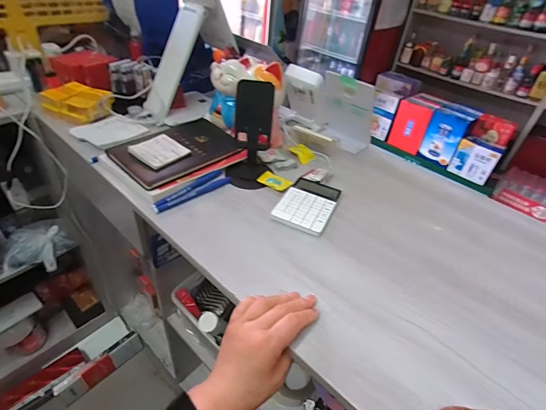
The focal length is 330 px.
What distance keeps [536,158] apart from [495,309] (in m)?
2.288

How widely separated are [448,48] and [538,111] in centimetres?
66.4

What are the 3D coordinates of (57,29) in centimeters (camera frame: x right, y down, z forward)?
(-54.0, -43.9, 81.7)

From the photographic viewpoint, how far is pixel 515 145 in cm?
207.6

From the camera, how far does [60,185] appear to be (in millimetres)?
805

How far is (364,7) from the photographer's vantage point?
76.81 inches

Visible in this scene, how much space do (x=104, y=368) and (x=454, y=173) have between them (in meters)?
2.101

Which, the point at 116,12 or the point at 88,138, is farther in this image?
the point at 116,12

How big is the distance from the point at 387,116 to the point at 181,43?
1.839 meters

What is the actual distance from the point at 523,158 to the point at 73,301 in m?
2.695

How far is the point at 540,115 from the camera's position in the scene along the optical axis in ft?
6.377

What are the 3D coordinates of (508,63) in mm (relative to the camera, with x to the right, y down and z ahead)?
(1435, -859, 1981)

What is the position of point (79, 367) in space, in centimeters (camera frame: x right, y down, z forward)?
(-62.3, 52.3, 104.9)

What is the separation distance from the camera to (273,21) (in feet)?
7.227

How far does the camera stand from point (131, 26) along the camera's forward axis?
81.7cm

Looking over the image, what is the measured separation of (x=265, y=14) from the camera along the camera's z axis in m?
2.171

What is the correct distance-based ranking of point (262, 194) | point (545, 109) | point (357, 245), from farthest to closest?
point (545, 109), point (262, 194), point (357, 245)

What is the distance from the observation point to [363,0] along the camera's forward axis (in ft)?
6.352

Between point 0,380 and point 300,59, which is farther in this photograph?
point 300,59

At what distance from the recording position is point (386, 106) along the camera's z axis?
222.2cm

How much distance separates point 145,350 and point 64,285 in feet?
1.190

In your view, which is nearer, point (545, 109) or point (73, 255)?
point (73, 255)

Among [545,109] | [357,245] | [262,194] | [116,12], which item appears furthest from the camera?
[545,109]
